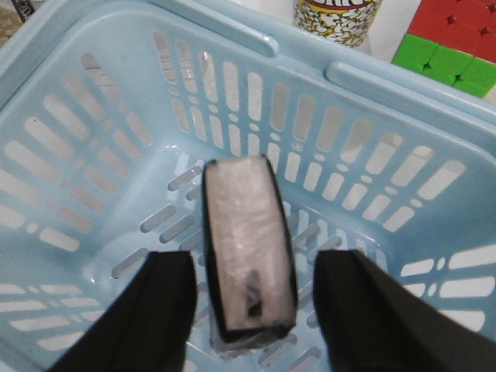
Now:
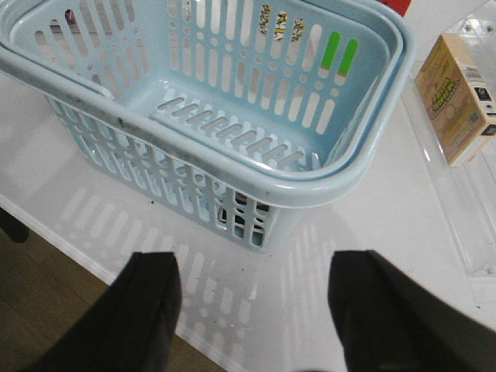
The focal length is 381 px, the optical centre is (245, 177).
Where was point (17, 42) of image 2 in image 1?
out of view
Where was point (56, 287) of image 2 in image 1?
hidden
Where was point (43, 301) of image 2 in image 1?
hidden
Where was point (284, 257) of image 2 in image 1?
out of view
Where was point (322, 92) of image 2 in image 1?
[395, 198]
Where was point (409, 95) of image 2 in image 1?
out of view
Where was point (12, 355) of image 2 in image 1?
hidden
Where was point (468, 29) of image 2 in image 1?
out of view
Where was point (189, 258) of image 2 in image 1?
out of view
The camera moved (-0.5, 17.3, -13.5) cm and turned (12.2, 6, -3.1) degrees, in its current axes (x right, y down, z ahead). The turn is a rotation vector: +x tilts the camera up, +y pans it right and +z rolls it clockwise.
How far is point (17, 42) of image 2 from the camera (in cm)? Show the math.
Same point in image 1: out of view, so can't triangulate
Estimated depth ~ 30.5 cm
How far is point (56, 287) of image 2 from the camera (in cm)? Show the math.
Same point in image 1: hidden, so can't triangulate
Estimated depth ~ 108.8 cm
